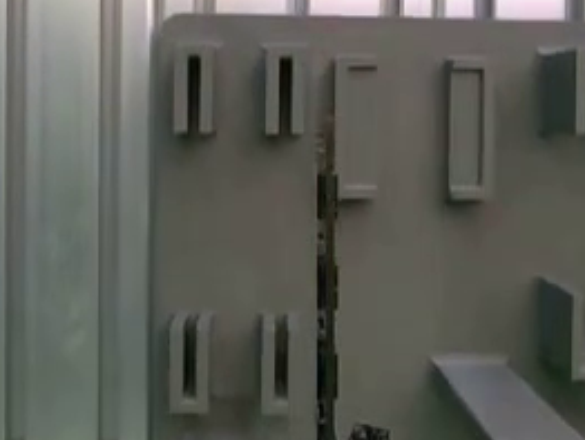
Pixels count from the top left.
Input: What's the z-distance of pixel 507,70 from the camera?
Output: 36.8 centimeters
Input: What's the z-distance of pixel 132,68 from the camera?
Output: 36.6 centimeters
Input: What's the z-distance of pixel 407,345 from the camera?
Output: 37.9 centimeters
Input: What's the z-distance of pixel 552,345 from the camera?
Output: 36.3 centimeters
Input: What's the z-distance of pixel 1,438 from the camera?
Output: 38.4 centimeters
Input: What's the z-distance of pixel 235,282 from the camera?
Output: 37.4 centimeters
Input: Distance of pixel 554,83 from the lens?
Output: 35.3 centimeters
